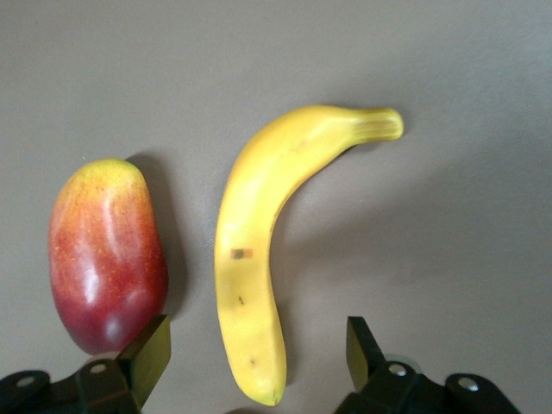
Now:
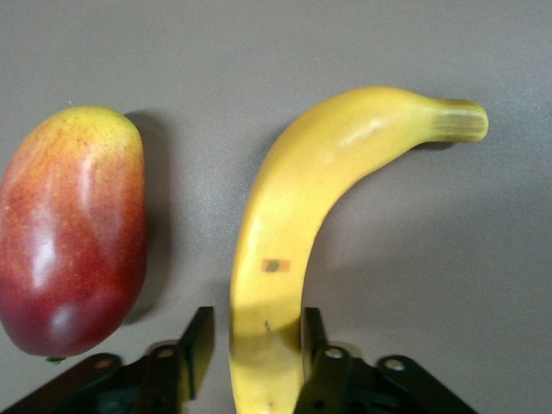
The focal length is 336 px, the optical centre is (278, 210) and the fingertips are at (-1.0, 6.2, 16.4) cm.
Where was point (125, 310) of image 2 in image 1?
[157, 309]
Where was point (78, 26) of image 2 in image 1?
[77, 97]
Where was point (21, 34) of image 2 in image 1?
[37, 113]
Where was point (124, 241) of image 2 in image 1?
[146, 256]
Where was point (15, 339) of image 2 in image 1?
[80, 344]
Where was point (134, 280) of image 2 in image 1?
[160, 285]
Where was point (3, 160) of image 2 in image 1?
[42, 213]
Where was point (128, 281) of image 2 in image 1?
[155, 286]
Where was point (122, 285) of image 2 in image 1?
[151, 289]
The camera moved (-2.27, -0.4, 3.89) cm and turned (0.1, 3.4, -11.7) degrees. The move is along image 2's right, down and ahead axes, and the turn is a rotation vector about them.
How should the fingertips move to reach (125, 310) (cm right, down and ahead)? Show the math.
In image 1: (157, 309)
Lens distortion: small
Without the rotation = (157, 309) rotated by (-0.1, -3.4, 11.7) degrees = (116, 283)
Parallax in y = 283 - 310 = -27 px
Pixels from centre = 283 - 210 = 73 px
Depth = (focal length * move down - pixels from centre * move ahead) / parallax = (336 * (-0.4) - 73 * 3.89) / (-27) = (-134.4 - 283.97) / (-27) = -418.37 / (-27) = 15.5 cm
Right of the camera = (x - centre x) * depth / focal length = (125 - 278) * 15.5 / 336 = -7.1 cm
Down from the camera = (y - centre y) * depth / focal length = (310 - 210) * 15.5 / 336 = 4.6 cm
Offset = (right, down, depth) - fingertips = (-7.1, 4.6, 15.5) - (-1.0, 6.2, 16.4) = (-6.1, -1.6, -0.9) cm
Between the fingers? no
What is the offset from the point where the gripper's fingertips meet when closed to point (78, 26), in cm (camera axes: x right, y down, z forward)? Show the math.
In image 1: (77, 97)
Lens distortion: small
Without the rotation = (77, 97) rotated by (-0.1, -3.4, 11.7) degrees = (78, 52)
Parallax in y = 52 - 26 = 26 px
Pixels from centre = 52 - 210 = -158 px
Depth = (focal length * move down - pixels from centre * move ahead) / parallax = (336 * (-0.4) - (-158) * 3.89) / 26 = (-134.4 - (-614.62)) / 26 = 480.22 / 26 = 18.5 cm
Right of the camera ~ -11.2 cm
Down from the camera ~ -10.3 cm
Offset = (right, down, depth) - fingertips = (-11.2, -10.3, 18.5) - (-1.0, 6.2, 16.4) = (-10.2, -16.5, 2.1) cm
Between the fingers? no
